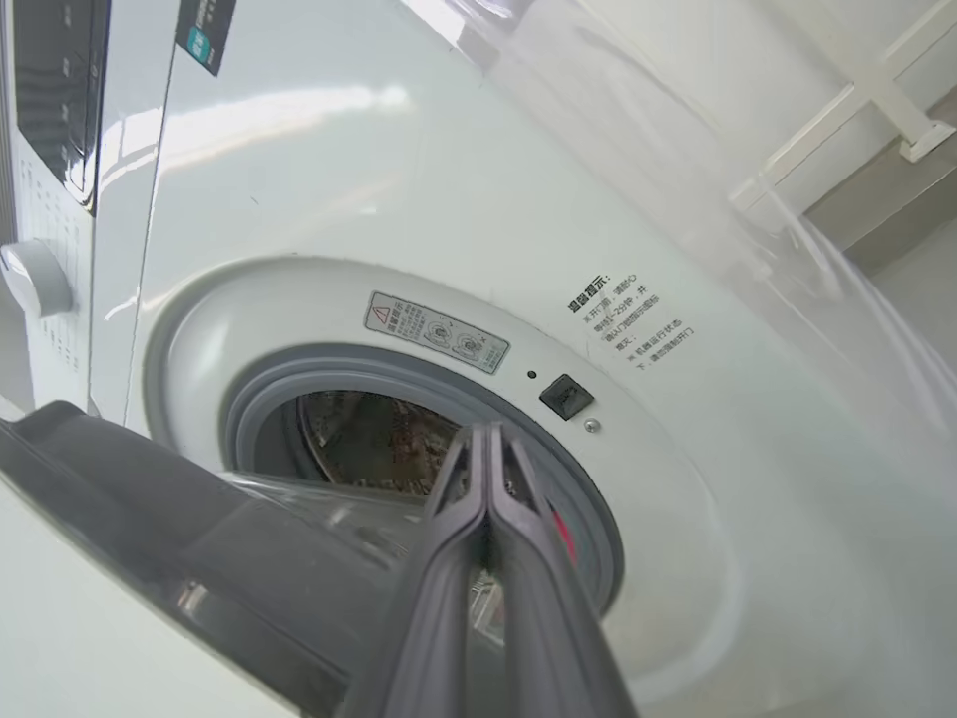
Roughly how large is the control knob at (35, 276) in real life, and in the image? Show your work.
Physical size: about 5.2 cm
Endpoints: (18, 242), (54, 315)
Size in pixels = sqrt((54 - 18)^2 + (315 - 242)^2) = 81 px
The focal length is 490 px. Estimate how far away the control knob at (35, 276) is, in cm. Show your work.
Distance from the camera = focal length * physical size / size in pixels = 490 * 5.2 / 81 = 31.5 cm
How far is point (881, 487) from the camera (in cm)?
20.6
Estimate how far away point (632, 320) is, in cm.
20.3
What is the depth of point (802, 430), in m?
0.204
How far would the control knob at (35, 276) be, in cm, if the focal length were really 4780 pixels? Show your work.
Distance from the camera = focal length * physical size / size in pixels = 4780 * 5.2 / 81 = 306.9 cm
